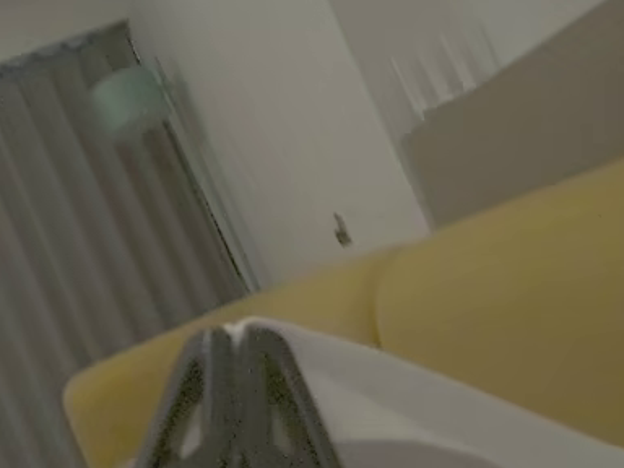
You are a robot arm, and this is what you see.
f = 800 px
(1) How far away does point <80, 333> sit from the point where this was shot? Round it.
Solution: That's 3.4 m.
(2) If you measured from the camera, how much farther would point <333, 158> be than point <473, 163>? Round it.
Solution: It's 0.6 m farther away.
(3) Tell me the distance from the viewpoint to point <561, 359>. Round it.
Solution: Its depth is about 0.9 m.
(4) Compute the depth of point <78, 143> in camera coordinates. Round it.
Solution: Somewhere near 3.6 m.
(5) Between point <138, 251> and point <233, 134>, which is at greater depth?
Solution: Point <138, 251> is the more distant one.
